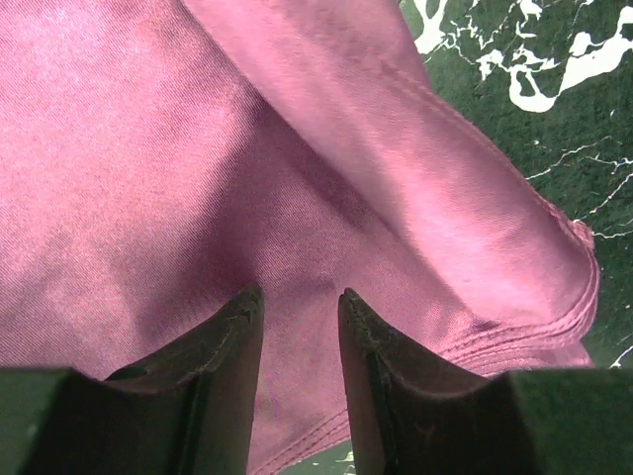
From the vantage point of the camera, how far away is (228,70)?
0.124 metres

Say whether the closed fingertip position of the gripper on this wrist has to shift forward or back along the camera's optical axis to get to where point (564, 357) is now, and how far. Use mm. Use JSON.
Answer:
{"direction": "forward", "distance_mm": 24}

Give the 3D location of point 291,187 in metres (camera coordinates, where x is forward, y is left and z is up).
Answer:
(0.139, 0.008, 0.016)

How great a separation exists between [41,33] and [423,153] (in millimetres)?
110

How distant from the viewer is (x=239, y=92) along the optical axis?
12.7cm

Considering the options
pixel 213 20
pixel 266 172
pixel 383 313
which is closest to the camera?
pixel 213 20

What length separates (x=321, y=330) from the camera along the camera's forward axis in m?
0.155

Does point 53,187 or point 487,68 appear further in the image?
point 487,68

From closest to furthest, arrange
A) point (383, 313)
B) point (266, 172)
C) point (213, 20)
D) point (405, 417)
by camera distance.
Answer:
point (405, 417), point (213, 20), point (266, 172), point (383, 313)

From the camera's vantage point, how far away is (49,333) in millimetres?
135

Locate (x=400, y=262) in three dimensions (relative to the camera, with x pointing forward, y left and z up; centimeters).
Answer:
(15.4, -3.0, -0.9)

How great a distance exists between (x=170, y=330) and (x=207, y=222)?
0.040m

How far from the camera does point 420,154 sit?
12.7 cm

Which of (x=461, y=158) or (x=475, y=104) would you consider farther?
(x=475, y=104)

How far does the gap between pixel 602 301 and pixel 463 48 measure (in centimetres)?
13.2

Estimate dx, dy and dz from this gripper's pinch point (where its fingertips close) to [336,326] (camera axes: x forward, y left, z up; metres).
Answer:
(0.007, -0.013, -0.013)

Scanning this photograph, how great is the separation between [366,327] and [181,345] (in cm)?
4.2

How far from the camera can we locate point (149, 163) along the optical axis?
12.7 centimetres

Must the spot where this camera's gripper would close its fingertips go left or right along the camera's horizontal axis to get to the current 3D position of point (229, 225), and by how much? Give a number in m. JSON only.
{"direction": "left", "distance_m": 0.022}

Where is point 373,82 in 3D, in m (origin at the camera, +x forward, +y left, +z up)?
(0.122, -0.016, 0.044)

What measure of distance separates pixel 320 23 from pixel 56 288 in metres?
0.112

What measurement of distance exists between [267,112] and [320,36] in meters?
0.027

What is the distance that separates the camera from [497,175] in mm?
133

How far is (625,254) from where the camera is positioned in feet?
0.622

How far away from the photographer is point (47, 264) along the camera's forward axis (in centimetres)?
12.9

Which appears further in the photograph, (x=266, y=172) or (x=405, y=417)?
(x=266, y=172)

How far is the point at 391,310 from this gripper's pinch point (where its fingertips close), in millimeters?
36
